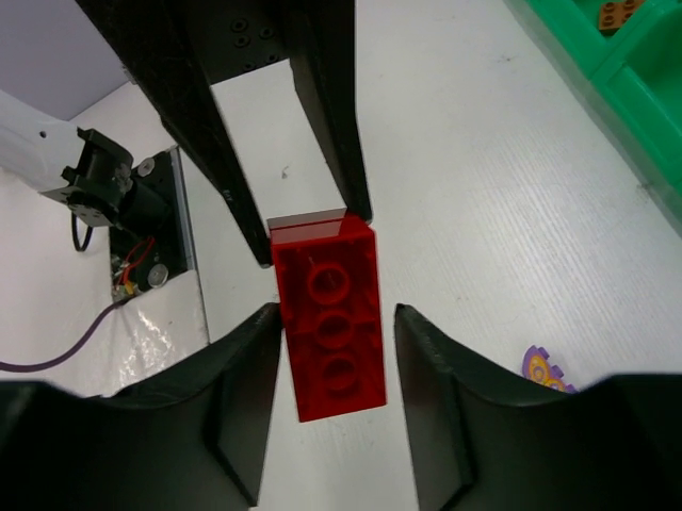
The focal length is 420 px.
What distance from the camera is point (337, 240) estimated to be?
0.411 ft

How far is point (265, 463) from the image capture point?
38.8 centimetres

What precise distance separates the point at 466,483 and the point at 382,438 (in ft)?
1.03

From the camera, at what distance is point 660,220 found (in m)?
0.34

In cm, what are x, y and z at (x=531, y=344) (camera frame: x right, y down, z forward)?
(15.8, 7.4, 34.0)

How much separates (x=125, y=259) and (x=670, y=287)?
0.58 m

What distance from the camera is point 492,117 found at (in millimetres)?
422

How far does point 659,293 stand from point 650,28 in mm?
203

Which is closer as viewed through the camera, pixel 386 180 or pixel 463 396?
pixel 463 396

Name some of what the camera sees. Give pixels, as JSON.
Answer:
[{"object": "orange-brown brick", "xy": [612, 13]}]

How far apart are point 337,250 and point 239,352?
4.4 cm

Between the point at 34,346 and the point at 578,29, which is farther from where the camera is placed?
the point at 34,346

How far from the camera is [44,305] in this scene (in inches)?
22.92

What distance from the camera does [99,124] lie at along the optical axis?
67.3 cm

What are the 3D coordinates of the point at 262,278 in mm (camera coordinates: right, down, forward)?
(-82, 27, 461)

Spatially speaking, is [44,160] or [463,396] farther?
[44,160]

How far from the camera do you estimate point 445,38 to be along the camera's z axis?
1.569 ft

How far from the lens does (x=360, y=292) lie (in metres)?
0.13
